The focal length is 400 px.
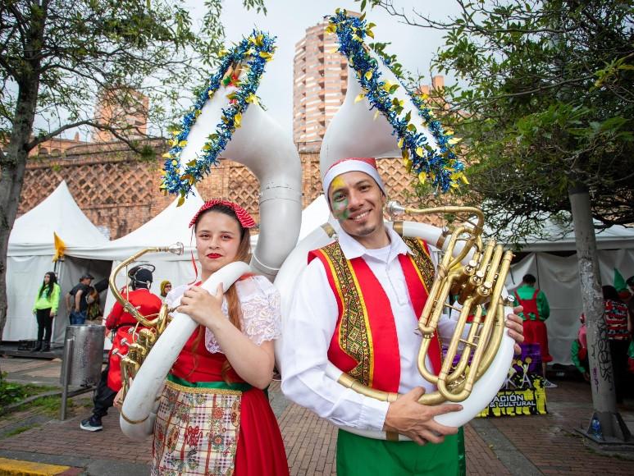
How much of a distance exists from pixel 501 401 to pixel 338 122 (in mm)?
4613

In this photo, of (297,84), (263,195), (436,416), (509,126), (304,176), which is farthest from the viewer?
(297,84)

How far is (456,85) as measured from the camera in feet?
12.7

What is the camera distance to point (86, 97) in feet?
21.2

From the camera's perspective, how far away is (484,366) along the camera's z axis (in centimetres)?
145

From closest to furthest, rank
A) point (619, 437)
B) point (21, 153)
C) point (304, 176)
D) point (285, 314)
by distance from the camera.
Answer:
point (285, 314)
point (619, 437)
point (21, 153)
point (304, 176)

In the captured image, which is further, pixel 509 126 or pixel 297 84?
pixel 297 84

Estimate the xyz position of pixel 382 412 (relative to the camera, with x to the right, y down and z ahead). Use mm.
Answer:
(229, 609, 1408)

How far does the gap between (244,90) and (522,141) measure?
202 cm

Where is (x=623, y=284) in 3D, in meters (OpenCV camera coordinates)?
(5.07, 0.77, 6.65)

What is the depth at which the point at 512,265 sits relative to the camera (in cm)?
762

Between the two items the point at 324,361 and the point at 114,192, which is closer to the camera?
the point at 324,361

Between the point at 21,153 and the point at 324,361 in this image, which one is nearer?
the point at 324,361

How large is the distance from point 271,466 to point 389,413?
25.3 inches

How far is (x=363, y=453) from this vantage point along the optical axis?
1557 mm

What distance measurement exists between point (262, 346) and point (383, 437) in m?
0.56

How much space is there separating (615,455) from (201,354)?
4335 mm

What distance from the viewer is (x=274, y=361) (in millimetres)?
1650

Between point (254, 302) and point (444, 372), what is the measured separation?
0.78m

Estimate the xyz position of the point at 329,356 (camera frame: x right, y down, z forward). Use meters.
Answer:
(0.05, 0.47, 1.60)

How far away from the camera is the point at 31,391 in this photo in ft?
18.9

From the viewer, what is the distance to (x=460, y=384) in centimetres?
141

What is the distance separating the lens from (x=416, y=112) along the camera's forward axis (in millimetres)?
1830
